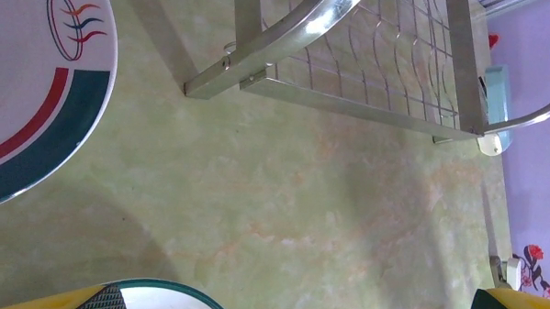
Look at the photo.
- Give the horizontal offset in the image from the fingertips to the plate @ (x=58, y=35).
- Best guess: 13.8 cm to the left.
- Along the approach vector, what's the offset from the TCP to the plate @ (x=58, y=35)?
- About 14.3 cm, forward only.
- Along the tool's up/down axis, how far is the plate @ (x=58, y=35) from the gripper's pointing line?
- Jog 4.1 cm up.
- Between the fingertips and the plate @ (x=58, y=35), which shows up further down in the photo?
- In the photo, the fingertips appear further down.
